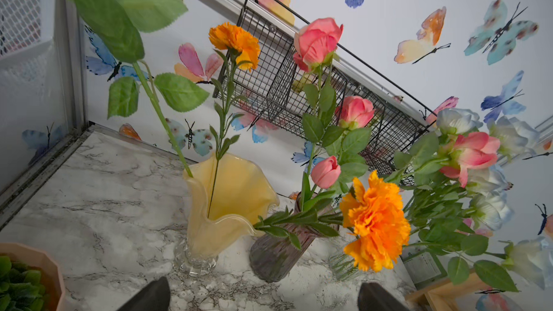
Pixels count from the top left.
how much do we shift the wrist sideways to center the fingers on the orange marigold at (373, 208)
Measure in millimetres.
85 millimetres right
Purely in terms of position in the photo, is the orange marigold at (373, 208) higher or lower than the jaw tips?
higher
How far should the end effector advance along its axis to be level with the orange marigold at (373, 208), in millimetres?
approx. 68 millimetres
